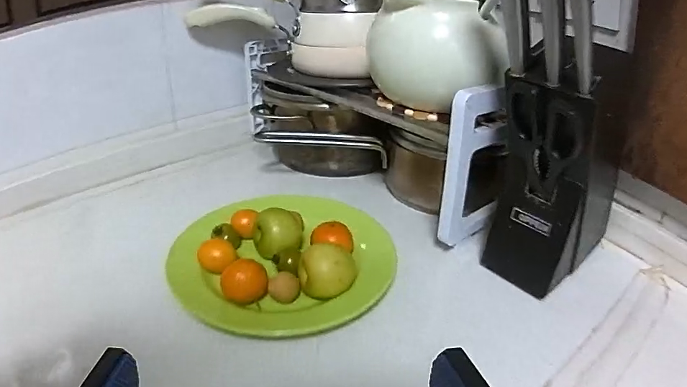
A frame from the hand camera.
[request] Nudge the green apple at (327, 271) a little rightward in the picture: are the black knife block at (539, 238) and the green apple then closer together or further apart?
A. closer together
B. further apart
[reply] A. closer together
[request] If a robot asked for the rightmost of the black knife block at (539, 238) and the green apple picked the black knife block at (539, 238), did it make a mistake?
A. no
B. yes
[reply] A. no
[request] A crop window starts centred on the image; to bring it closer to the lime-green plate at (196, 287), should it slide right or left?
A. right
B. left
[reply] B. left
